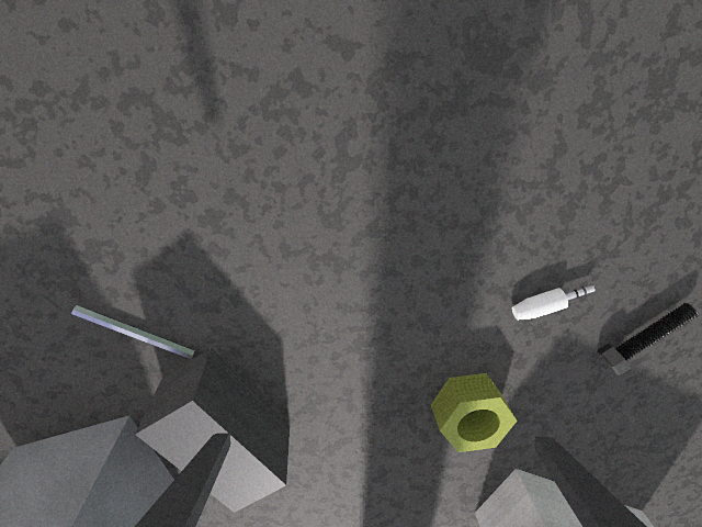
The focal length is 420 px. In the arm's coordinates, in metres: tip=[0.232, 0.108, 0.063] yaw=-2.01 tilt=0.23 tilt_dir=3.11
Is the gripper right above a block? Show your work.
Block: pixel (210, 410)
Spot straight below the gripper: (362, 334)
Gap right in the picture ≈ -0.062 m
Gap up in the picture ≈ -0.011 m
Picture right, in the arm's axes = (cos(yaw), sin(yaw)) = (cos(-2.01), sin(-2.01)) = (-0.425, -0.905)
Picture up, in the arm's axes = (-sin(yaw), cos(yaw)) = (0.905, -0.425)
Move = gap right × picture right + gap up × picture up = -0.062 × (-0.425, -0.905) + (-0.011) × (0.905, -0.425) = (0.016, 0.061) m
New position = tip + move = (0.232, 0.108) + (0.016, 0.061) = (0.248, 0.169) m
Length of the move = √(0.016² + 0.061²) = 0.063 m
Lined up (within 0.02 m)? 0.063 ≥ 0.02, so no
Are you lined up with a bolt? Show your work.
Bolt: pixel (646, 338)
Spot straight below the gripper: (362, 334)
Gap right in the picture ≈ 0.132 m
Gap up in the picture ≈ -0.003 m
Picture right, in the arm's axes = (cos(yaw), sin(yaw)) = (cos(-2.01), sin(-2.01)) = (-0.425, -0.905)
Picture up, in the arm's axes = (-sin(yaw), cos(yaw)) = (0.905, -0.425)
Move = gap right × picture right + gap up × picture up = 0.132 × (-0.425, -0.905) + (-0.003) × (0.905, -0.425) = (-0.059, -0.118) m
New position = tip + move = (0.232, 0.108) + (-0.059, -0.118) = (0.173, -0.010) m
Length of the move = √((-0.059)² + (-0.118)²) = 0.132 m
Lined up (within 0.02 m)? 0.132 ≥ 0.02, so no
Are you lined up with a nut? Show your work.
Nut: pixel (476, 423)
Spot straight below the gripper: (362, 334)
Gap right in the picture ≈ 0.057 m
Gap up in the picture ≈ -0.052 m
Picture right, in the arm's axes = (cos(yaw), sin(yaw)) = (cos(-2.01), sin(-2.01)) = (-0.425, -0.905)
Picture up, in the arm's axes = (-sin(yaw), cos(yaw)) = (0.905, -0.425)
Move = gap right × picture right + gap up × picture up = 0.057 × (-0.425, -0.905) + (-0.052) × (0.905, -0.425) = (-0.071, -0.029) m
New position = tip + move = (0.232, 0.108) + (-0.071, -0.029) = (0.161, 0.079) m
Length of the move = √((-0.071)² + (-0.029)²) = 0.077 m
Lined up (within 0.02 m)? 0.077 ≥ 0.02, so no
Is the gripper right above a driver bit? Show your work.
Driver bit: pixel (132, 332)
Spot straight below the gripper: (362, 334)
Gap right in the picture ≈ -0.097 m
Gap up in the picture ≈ 0.010 m
Picture right, in the arm's axes = (cos(yaw), sin(yaw)) = (cos(-2.01), sin(-2.01)) = (-0.425, -0.905)
Picture up, in the arm's axes = (-sin(yaw), cos(yaw)) = (0.905, -0.425)
Move = gap right × picture right + gap up × picture up = -0.097 × (-0.425, -0.905) + 0.010 × (0.905, -0.425) = (0.050, 0.084) m
New position = tip + move = (0.232, 0.108) + (0.050, 0.084) = (0.282, 0.192) m
Length of the move = √(0.050² + 0.084²) = 0.098 m
Lined up (within 0.02 m)? 0.098 ≥ 0.02, so no
